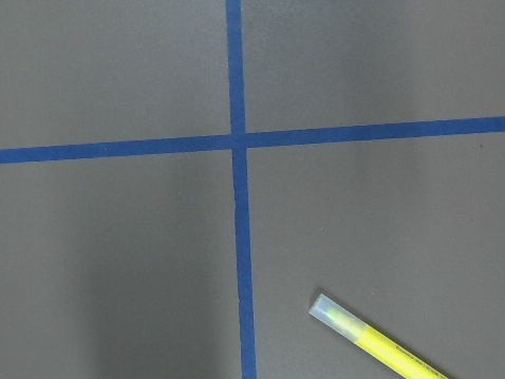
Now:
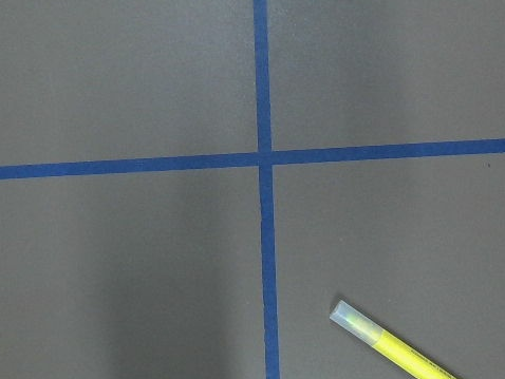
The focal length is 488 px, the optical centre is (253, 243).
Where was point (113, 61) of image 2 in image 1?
[72, 35]
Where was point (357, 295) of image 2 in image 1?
[339, 287]
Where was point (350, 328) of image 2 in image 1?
[331, 324]
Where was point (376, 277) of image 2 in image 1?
[359, 268]
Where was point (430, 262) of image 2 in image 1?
[417, 252]
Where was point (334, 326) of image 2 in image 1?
[314, 321]
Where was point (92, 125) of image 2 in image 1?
[51, 106]
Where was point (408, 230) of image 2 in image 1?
[393, 218]
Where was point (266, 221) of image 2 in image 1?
[241, 209]
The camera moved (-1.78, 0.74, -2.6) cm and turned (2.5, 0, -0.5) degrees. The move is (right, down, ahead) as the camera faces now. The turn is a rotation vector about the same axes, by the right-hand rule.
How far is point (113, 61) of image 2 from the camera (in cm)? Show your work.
Match in image 1: (72, 35)
Lens distortion: small
With the camera's turn undone = (72, 35) rotated by (-2.5, 0, 0.5) degrees = (77, 58)
Shift in x = 77 − 113 = -36 px
Pixels from centre = 77 − 253 = -176 px
Depth = (focal length × move right − pixels from centre × move ahead) / shift = (488 × (-1.78) − (-176) × (-2.6)) / (-36) = (-868.64 − 457.6) / (-36) = -1326.24 / (-36) = 36.8 cm
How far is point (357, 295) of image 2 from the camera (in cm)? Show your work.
Match in image 1: (339, 287)
Lens distortion: small
With the camera's turn undone = (339, 287) rotated by (-2.5, 0, 0.5) degrees = (339, 309)
Shift in x = 339 − 357 = -18 px
Pixels from centre = 339 − 253 = 86 px
Depth = (focal length × move right − pixels from centre × move ahead) / shift = (488 × (-1.78) − 86 × (-2.6)) / (-18) = (-868.64 − (-223.6)) / (-18) = -645.04 / (-18) = 35.8 cm
